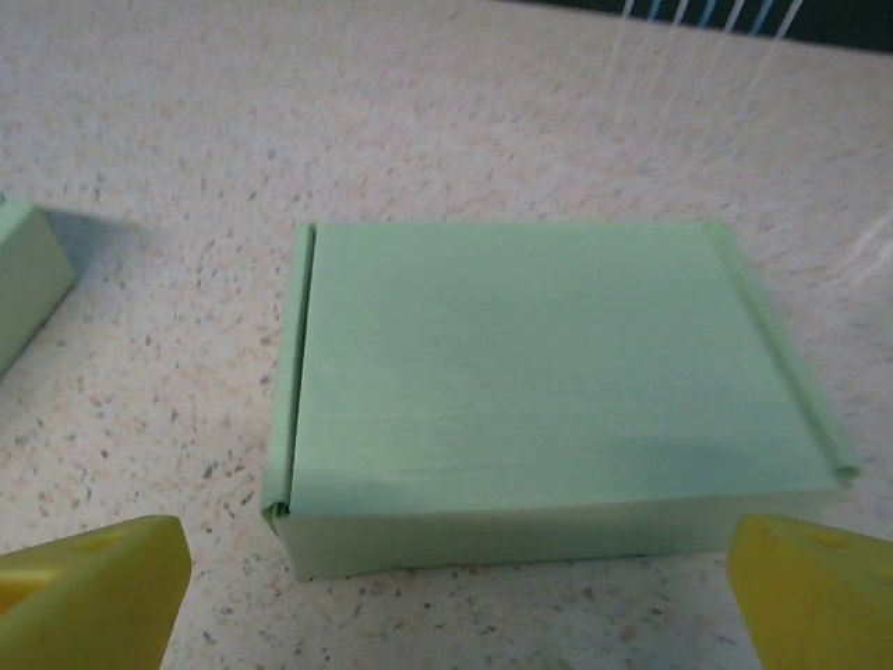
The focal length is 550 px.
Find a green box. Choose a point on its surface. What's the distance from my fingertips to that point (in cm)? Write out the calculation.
Where the fingertips would meet: pixel (456, 543), depth ≈ 9.3 cm
Green box: pixel (504, 391), depth ≈ 15.0 cm
Ahead = object depth - fingertip depth = 15.0 - 9.3 = 5.7 cm
Right of the fingertips ≈ 1.4 cm
Down from the fingertips ≈ -2.1 cm
Total distance = √(ahead² + right² + down²) = √(5.7² + 1.4² + (-2.1)²) = 6.2 cm
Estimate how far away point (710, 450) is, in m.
0.143
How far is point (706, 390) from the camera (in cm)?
15.4
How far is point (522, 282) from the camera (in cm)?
17.4
